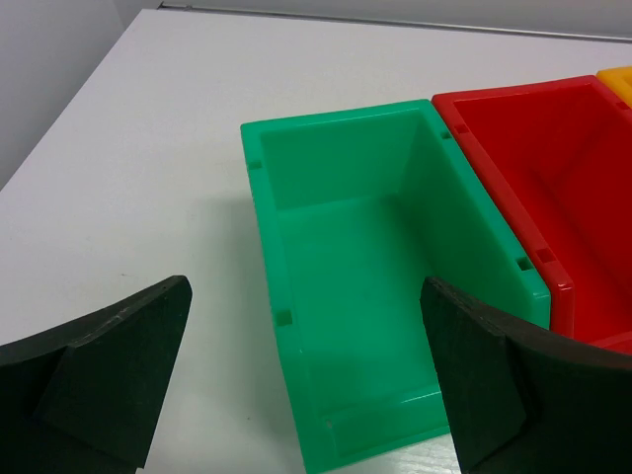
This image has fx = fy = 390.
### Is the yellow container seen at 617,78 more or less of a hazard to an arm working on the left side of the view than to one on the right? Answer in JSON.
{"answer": "less"}

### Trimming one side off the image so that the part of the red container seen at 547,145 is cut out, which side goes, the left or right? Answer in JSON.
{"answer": "right"}

